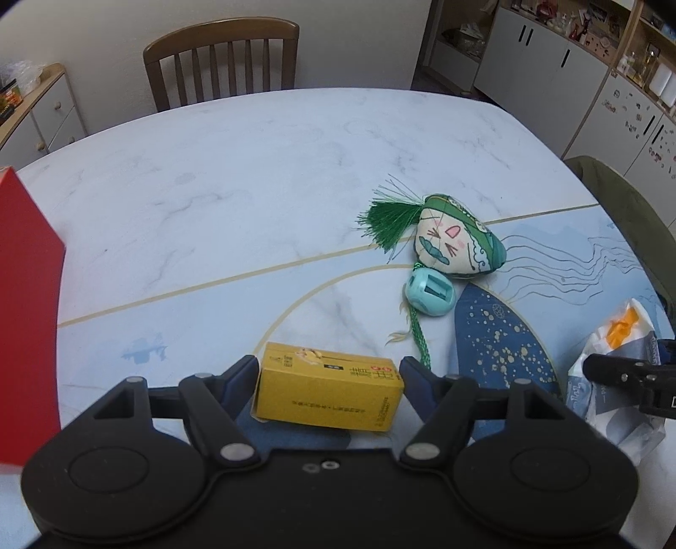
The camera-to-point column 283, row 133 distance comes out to 33 cm.
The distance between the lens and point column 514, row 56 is 149 cm.
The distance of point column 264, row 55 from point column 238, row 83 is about 13 cm.
